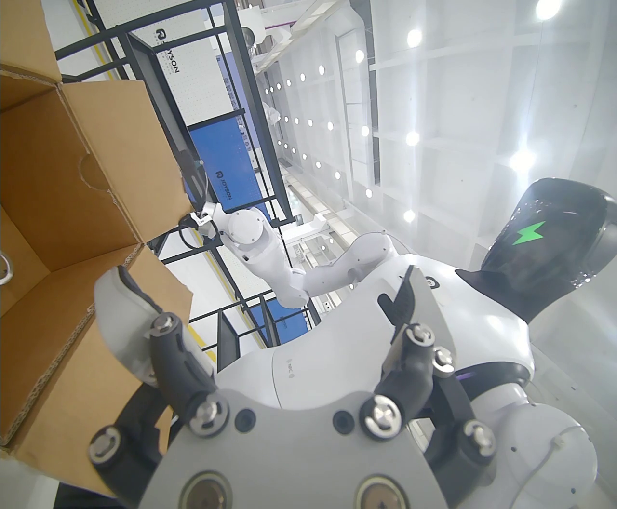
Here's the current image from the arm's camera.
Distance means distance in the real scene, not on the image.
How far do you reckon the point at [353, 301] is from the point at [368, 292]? 3.9cm
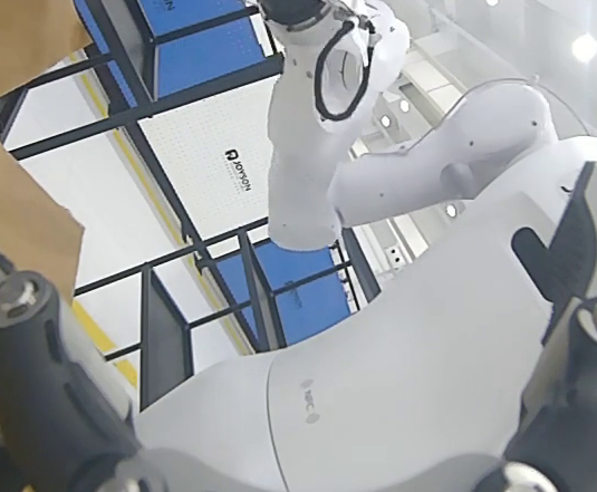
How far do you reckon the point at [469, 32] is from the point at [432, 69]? 59.8cm
